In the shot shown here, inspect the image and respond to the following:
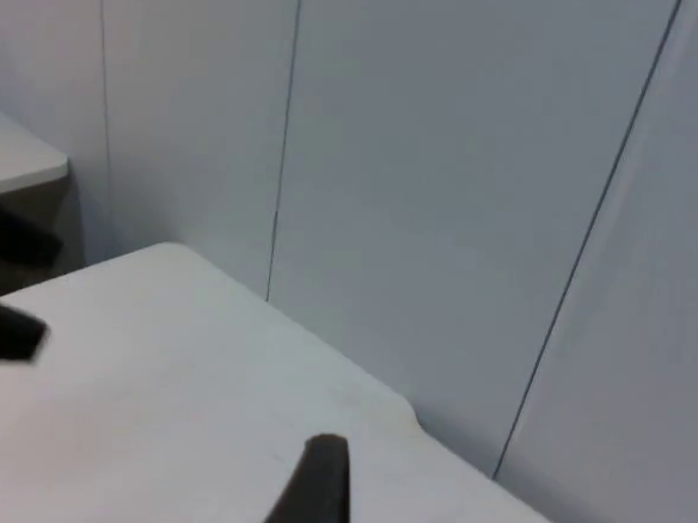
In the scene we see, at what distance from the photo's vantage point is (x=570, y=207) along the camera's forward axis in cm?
69.2

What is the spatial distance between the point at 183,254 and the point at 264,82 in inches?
14.26

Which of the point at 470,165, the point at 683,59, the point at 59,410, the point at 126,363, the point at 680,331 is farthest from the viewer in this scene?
the point at 126,363

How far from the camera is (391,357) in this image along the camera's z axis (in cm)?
92.8

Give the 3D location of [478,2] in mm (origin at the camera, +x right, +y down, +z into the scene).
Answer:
(120, -239, 690)

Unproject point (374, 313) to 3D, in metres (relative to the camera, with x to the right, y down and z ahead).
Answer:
(0.033, 0.066, 0.921)

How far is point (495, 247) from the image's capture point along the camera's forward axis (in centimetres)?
76.3

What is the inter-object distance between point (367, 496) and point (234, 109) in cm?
52.1

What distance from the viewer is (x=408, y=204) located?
2.697 ft

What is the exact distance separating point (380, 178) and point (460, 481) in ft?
1.191

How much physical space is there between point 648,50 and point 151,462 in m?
0.628

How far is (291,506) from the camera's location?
0.287 feet

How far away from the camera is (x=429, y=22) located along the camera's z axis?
73.0cm

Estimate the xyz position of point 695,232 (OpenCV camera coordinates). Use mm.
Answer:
(292, -24, 627)

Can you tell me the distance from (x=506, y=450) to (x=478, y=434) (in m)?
0.037

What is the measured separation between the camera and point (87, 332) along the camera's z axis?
0.960m

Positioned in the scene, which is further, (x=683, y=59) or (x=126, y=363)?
(x=126, y=363)

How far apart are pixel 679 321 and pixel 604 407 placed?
0.131 metres

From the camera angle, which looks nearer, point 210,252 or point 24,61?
point 210,252

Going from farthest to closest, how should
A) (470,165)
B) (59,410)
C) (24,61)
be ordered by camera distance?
(24,61)
(59,410)
(470,165)

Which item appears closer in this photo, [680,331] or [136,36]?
[680,331]

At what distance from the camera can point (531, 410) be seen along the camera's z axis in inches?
31.74

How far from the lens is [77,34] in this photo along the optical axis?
1167 millimetres
